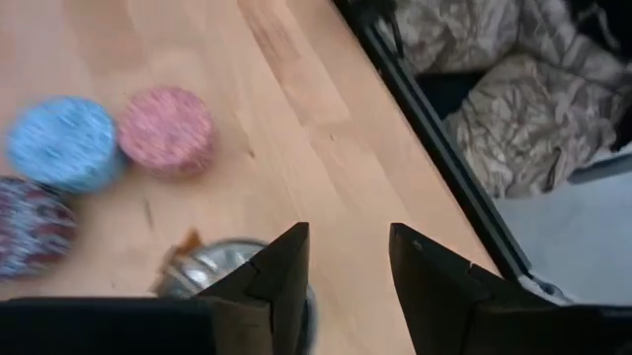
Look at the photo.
Could you work out the full three-part move from my fingertips to the glittery pink disc near (x=165, y=122) in cm? Just the number. Positive means left and up and forward. (11.4, 1.9, 11.9)
Alignment to the glittery blue disc near (x=64, y=152), two components please: lateral and vertical. In cm, please. Just the number. Count left and up as positive. (17.0, 0.4)
From this vantage point, how far off is the glittery blue disc near (x=64, y=152) in cm? Just the number. 19.9
